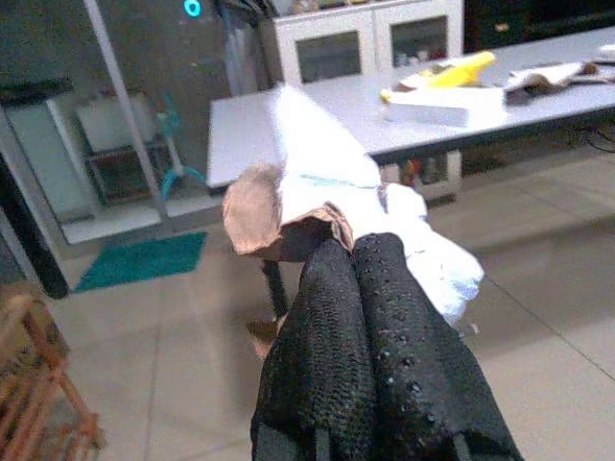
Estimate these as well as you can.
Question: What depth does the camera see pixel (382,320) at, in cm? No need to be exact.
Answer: 6 centimeters

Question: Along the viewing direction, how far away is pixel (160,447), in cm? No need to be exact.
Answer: 102 centimeters

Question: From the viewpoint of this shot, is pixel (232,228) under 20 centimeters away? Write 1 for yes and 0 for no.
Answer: 1

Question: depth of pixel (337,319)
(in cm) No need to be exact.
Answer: 6 centimeters

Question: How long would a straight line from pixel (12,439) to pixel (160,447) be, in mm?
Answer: 301 millimeters

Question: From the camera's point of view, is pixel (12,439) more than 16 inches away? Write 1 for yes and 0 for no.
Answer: 1

